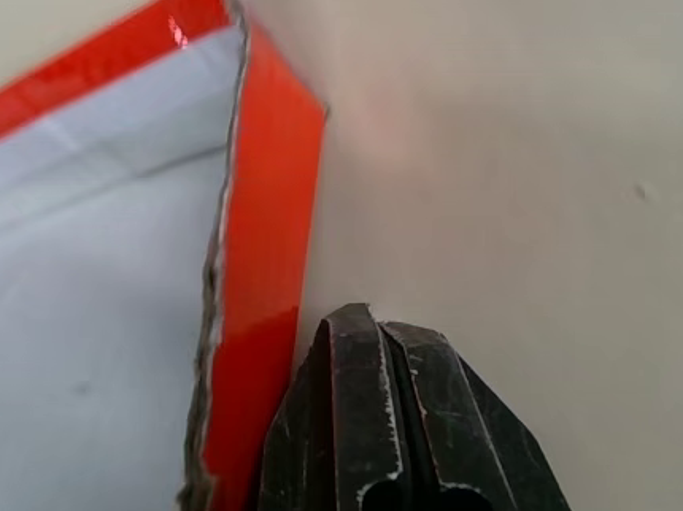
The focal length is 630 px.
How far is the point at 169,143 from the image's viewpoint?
0.135 m

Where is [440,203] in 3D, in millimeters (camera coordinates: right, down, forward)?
(18, -9, 112)

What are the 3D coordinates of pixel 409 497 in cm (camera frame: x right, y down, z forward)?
(0.7, 2.4, 6.1)

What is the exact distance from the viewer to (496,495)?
59 mm

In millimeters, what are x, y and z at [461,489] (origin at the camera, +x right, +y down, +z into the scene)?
(12, 23, 60)

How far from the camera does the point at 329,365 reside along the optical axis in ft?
0.244

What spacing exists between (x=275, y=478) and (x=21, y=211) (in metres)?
0.120

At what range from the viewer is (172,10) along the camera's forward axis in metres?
0.114

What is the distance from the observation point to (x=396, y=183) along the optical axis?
0.382 feet

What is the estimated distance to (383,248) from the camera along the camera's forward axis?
11.4cm

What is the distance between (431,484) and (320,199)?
70mm

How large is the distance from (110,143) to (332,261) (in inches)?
2.28

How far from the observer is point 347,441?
64mm

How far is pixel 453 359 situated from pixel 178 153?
0.084 meters

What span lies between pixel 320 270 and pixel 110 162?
0.057 meters

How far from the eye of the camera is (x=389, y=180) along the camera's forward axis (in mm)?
117

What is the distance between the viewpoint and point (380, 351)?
0.076 metres
